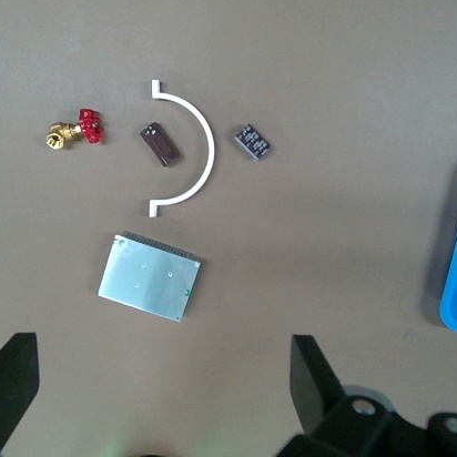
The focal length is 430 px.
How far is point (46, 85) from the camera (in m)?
0.63
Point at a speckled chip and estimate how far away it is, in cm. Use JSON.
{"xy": [250, 140], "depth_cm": 61.3}
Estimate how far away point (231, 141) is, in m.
0.63
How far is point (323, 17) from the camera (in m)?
0.60
